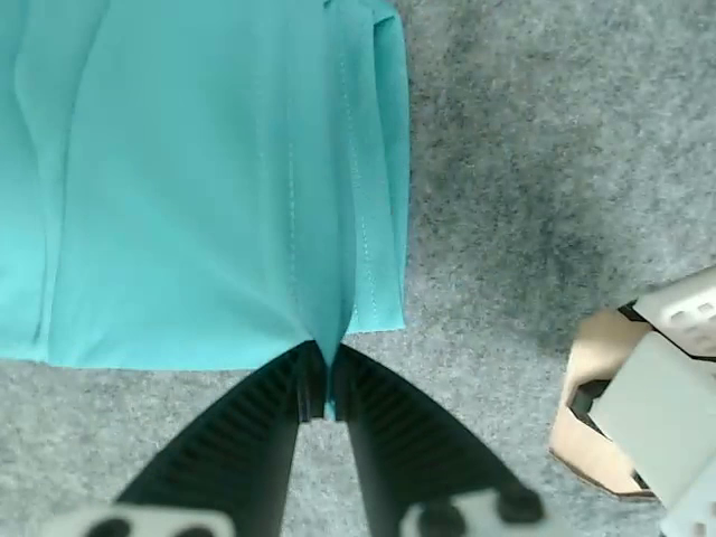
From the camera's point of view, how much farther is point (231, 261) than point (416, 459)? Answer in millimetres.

Roughly 76 millimeters

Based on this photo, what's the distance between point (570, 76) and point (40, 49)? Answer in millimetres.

Roughly 164 millimeters

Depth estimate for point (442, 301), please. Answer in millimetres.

Roughly 198 millimeters

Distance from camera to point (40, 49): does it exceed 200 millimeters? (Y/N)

N

